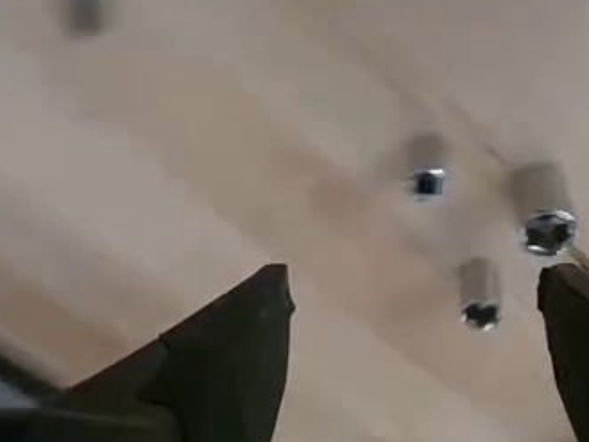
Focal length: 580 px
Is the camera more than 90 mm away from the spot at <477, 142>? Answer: yes
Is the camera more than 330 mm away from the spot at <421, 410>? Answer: no
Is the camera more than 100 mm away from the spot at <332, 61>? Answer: yes
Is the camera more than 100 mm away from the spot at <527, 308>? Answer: yes
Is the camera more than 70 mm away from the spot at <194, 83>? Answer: yes
